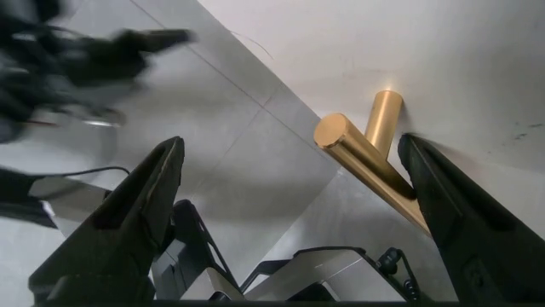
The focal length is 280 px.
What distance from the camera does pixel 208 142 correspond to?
2.208 feet

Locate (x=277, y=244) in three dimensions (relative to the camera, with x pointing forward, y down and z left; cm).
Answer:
(100.3, 32.9, -2.3)

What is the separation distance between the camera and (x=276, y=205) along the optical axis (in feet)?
2.92

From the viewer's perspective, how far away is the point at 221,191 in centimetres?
78.0

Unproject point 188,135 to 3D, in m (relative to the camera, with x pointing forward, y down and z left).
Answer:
(0.646, -0.041, 0.191)

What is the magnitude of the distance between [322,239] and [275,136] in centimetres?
37.9

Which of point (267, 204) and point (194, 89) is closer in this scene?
point (194, 89)

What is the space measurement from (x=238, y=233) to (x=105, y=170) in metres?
0.44

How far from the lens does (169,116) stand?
1.973 ft

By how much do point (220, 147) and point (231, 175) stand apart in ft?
0.32

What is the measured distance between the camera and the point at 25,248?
24.44 inches

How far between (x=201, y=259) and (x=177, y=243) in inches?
3.83

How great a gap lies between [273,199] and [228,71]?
1.429ft

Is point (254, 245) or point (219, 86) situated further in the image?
point (254, 245)

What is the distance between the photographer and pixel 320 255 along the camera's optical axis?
677 mm

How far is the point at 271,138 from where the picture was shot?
0.74 m

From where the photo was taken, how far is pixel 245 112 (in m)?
0.66

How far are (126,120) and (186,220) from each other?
258mm

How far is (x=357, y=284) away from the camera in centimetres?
60.3

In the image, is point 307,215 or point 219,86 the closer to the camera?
point 219,86

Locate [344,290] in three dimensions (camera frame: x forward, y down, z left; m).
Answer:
(0.616, 0.306, -0.164)
